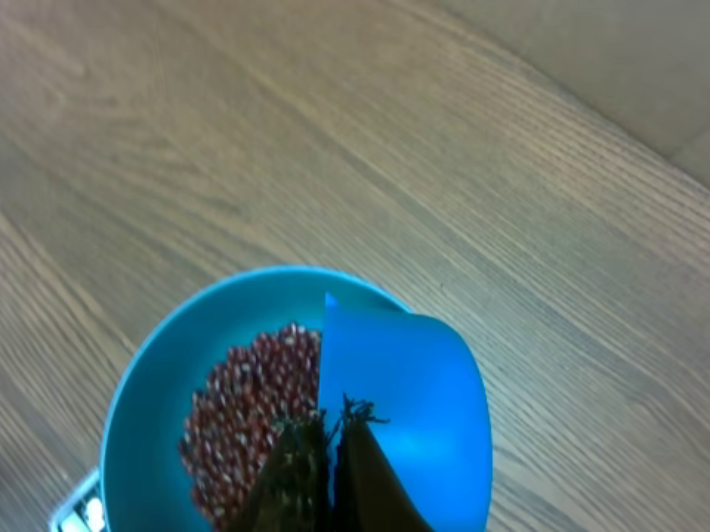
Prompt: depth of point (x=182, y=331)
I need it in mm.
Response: Approx. 235 millimeters

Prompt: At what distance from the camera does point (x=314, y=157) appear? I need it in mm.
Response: Approx. 368 millimeters

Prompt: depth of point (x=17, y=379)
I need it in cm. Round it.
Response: Approx. 31 centimeters

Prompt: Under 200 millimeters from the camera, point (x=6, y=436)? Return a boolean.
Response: False

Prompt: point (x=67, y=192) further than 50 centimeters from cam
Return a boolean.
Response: False

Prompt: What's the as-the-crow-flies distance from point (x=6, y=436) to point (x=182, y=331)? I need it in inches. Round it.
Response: Approx. 7 inches

